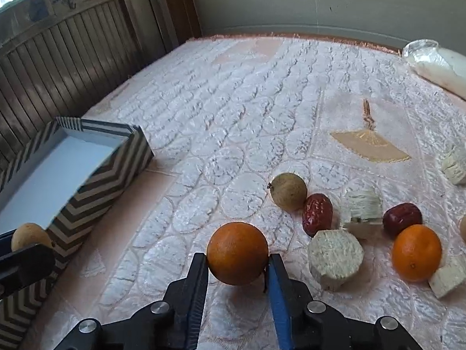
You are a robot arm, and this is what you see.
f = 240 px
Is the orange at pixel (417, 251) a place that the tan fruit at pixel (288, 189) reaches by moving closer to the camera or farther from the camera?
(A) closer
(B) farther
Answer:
A
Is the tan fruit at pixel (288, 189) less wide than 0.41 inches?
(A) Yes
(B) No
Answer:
B
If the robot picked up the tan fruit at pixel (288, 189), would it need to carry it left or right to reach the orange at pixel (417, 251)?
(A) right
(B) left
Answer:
A
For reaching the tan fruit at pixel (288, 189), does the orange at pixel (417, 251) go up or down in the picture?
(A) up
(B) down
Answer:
A
